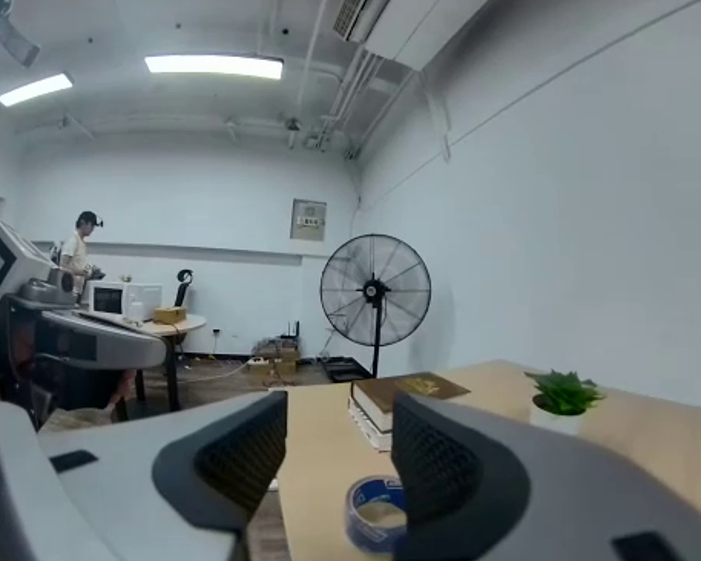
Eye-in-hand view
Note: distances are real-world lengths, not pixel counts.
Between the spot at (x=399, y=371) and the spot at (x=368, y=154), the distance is 2.6 meters.
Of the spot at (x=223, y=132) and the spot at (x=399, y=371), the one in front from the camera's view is the spot at (x=399, y=371).
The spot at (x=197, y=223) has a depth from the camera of 2.5 meters.
